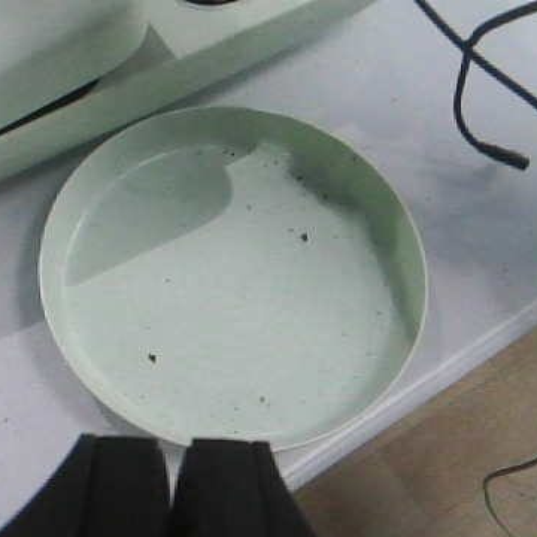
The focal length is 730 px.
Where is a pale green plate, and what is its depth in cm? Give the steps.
Location: (231, 267)
Endpoints: (40, 267), (426, 286)
Apparent span = sqrt((426 - 40)^2 + (286 - 267)^2) = 386 px
Real span: about 18.7 cm
Distance from the camera = focal length * real span / apparent span = 730 * 18.7 / 386 = 35.4 cm
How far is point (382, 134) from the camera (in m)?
0.415
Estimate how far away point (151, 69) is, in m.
0.346
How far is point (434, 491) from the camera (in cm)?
108.8
